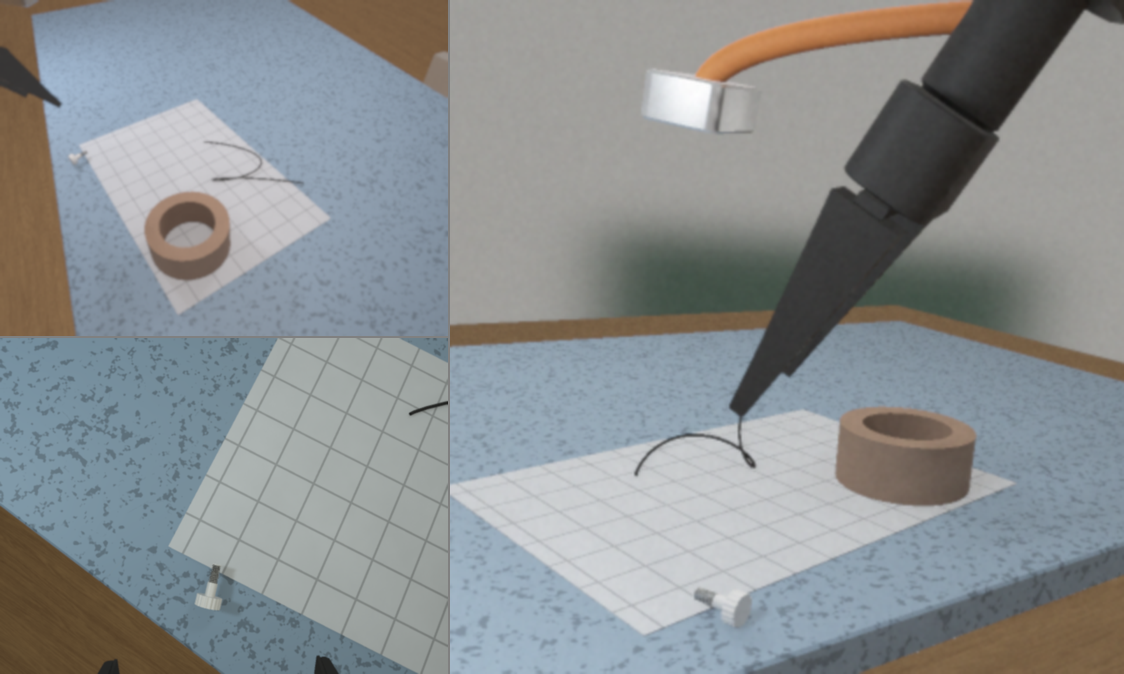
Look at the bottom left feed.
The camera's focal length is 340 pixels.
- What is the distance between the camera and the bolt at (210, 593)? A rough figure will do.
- 25 centimetres.
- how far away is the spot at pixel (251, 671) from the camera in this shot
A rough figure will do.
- 26 centimetres.
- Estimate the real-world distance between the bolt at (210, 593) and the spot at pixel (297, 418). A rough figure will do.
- 16 centimetres.
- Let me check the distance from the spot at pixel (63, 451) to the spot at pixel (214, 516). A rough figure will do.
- 13 centimetres.
